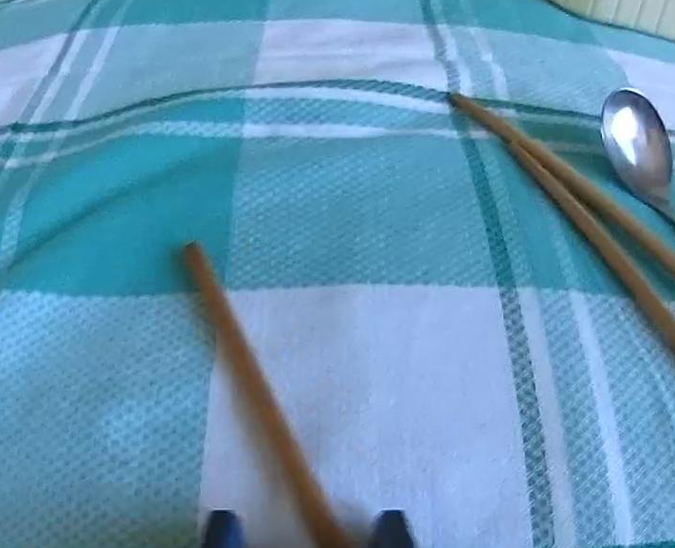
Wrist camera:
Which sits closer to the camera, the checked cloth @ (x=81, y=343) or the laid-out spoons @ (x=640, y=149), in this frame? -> Weighing the checked cloth @ (x=81, y=343) against the laid-out spoons @ (x=640, y=149) for camera distance, the nearer is the checked cloth.
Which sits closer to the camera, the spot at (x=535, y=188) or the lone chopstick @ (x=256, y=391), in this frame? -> Weighing the spot at (x=535, y=188) against the lone chopstick @ (x=256, y=391) for camera distance, the nearer is the lone chopstick @ (x=256, y=391).
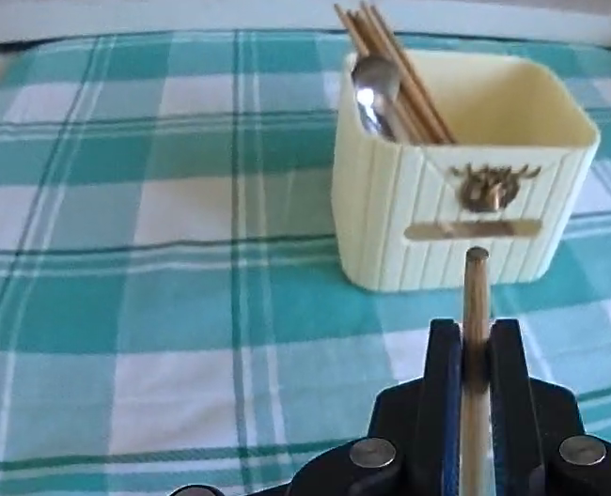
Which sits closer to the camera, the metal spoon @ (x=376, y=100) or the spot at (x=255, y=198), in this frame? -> Weighing the metal spoon @ (x=376, y=100) against the spot at (x=255, y=198) for camera distance, the nearer is the metal spoon @ (x=376, y=100).
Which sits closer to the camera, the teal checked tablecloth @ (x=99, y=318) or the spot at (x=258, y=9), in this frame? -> Weighing the teal checked tablecloth @ (x=99, y=318) against the spot at (x=258, y=9) for camera distance, the nearer is the teal checked tablecloth @ (x=99, y=318).
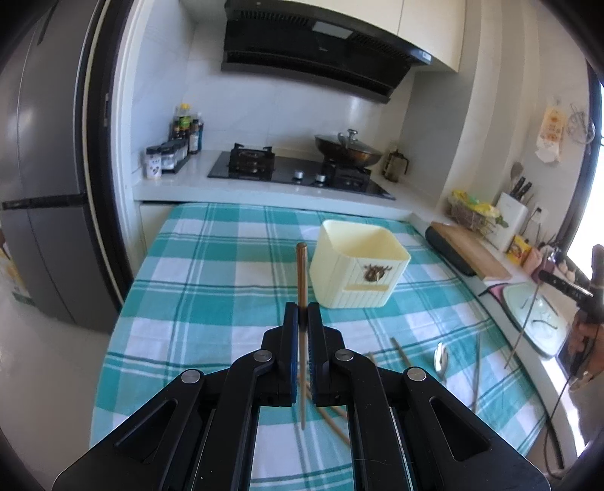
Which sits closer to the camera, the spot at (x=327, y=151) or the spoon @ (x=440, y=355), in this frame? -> Weighing the spot at (x=327, y=151) against the spoon @ (x=440, y=355) for camera distance, the nearer is the spoon @ (x=440, y=355).
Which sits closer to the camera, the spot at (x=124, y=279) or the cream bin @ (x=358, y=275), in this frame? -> Weighing the spot at (x=124, y=279) against the cream bin @ (x=358, y=275) for camera distance, the nearer is the cream bin @ (x=358, y=275).
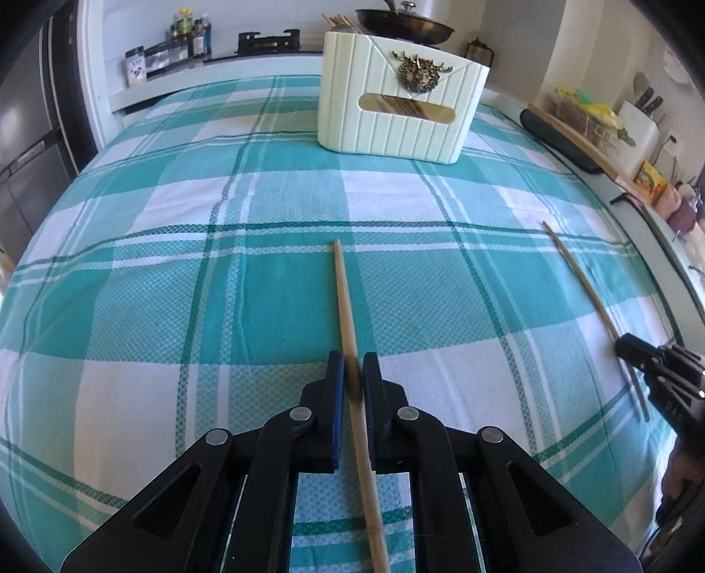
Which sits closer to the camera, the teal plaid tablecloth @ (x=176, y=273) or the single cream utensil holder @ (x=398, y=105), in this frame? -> Weighing the teal plaid tablecloth @ (x=176, y=273) against the single cream utensil holder @ (x=398, y=105) for camera distance, the nearer is the teal plaid tablecloth.
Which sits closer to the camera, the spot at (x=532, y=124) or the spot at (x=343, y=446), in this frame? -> Weighing the spot at (x=532, y=124) against the spot at (x=343, y=446) for camera distance, the nearer is the spot at (x=343, y=446).
